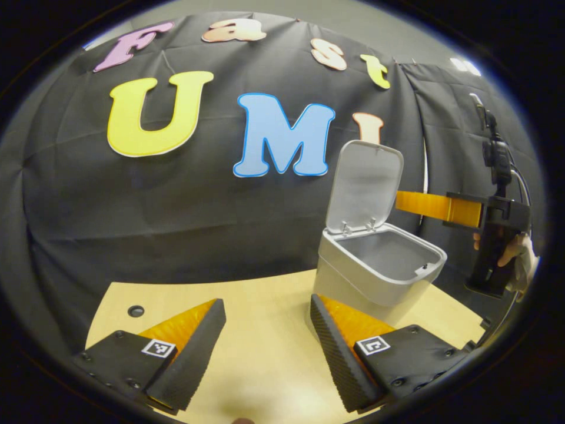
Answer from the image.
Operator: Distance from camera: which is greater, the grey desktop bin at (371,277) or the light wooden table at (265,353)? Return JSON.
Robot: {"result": "light wooden table"}
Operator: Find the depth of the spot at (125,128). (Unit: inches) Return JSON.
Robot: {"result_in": 14.5}
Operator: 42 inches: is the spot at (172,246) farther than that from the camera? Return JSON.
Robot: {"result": false}
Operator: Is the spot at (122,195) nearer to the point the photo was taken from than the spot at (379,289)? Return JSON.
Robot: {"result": false}
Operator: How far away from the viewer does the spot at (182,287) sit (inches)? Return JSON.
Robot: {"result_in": 19.7}
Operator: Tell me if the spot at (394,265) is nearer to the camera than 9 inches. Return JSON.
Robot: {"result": false}
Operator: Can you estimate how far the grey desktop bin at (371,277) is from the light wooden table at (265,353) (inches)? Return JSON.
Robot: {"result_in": 12.5}
